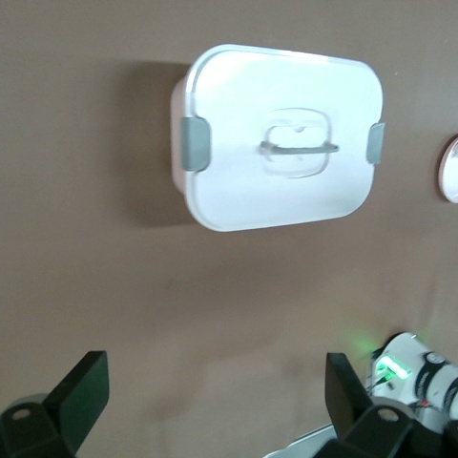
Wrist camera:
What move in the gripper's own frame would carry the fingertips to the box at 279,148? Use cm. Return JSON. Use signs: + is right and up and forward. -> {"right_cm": 6.4, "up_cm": 14.8, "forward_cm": 35.7}
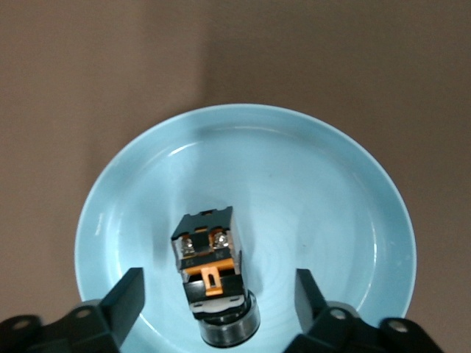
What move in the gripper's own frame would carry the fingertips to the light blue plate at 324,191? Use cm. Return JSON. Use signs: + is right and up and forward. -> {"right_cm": 5.9, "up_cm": 5.6, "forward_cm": -0.1}
